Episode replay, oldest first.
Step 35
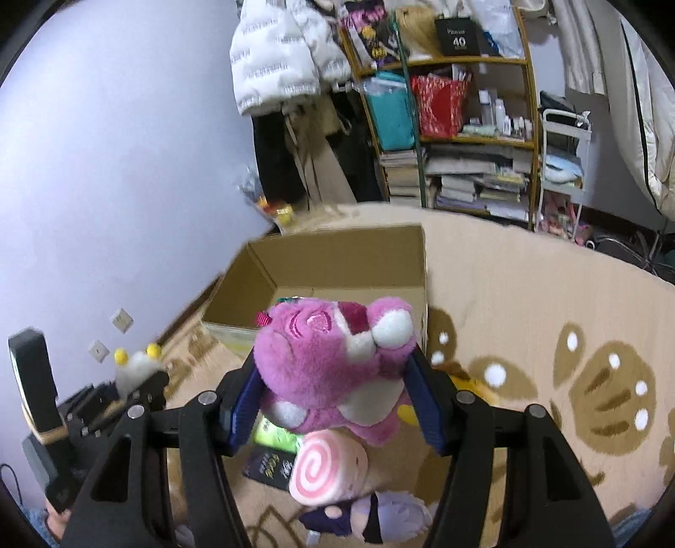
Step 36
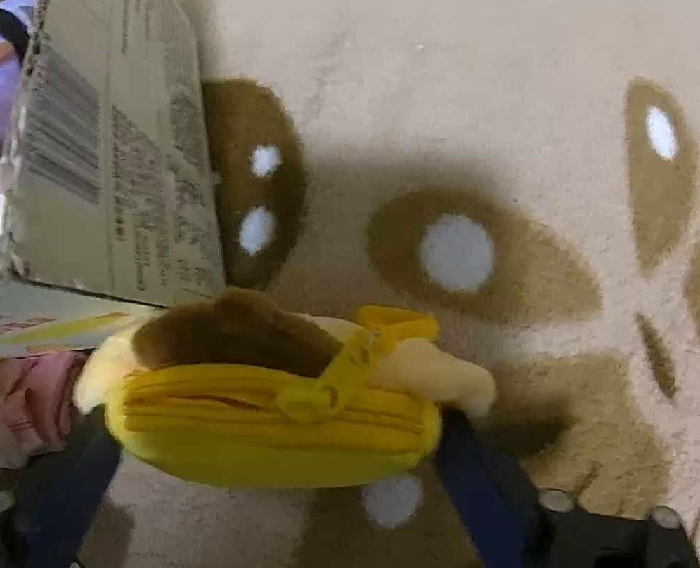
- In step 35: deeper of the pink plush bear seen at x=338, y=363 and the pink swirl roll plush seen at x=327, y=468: pink swirl roll plush
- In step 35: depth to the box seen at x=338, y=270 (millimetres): 363
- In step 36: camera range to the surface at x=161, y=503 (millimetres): 135
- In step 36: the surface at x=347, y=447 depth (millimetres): 86
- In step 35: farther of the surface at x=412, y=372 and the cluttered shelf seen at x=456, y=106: cluttered shelf seen at x=456, y=106
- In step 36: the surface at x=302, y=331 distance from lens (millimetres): 89
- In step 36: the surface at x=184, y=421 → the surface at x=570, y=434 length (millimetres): 123
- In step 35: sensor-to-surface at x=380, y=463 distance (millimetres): 215
